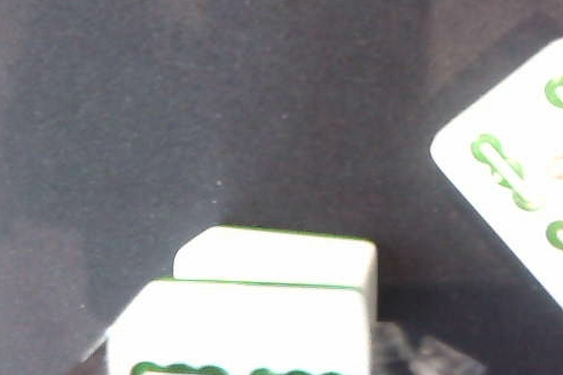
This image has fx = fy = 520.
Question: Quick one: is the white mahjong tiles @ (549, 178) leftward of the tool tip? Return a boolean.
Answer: False

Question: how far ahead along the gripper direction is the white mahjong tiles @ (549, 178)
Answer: Approximately 0.016 metres.

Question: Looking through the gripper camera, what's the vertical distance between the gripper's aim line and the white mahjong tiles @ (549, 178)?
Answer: Up: 0.027 metres.

